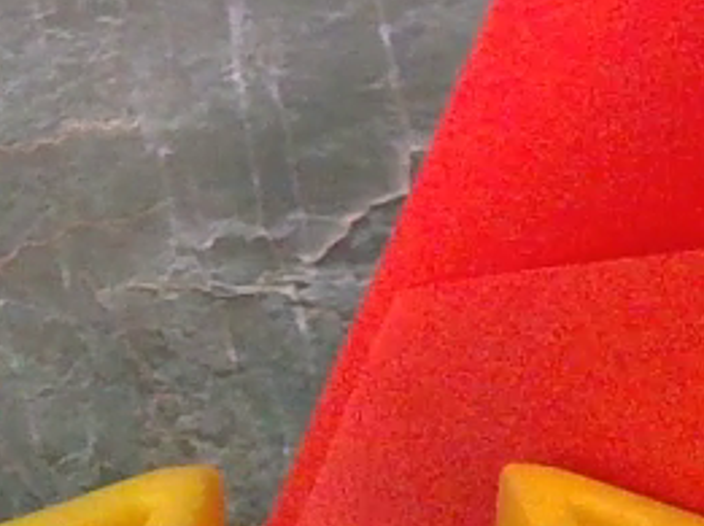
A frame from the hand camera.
How far away from the viewer does point column 397, row 362 sit? (Unit: millimeters) Return JSON.
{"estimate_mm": 108}
Camera-to-point column 173, row 268 range? (Unit: millimeters) Return JSON.
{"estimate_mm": 133}
What is the depth value of point column 66, row 98? (Unit: millimeters) Return JSON.
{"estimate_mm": 141}
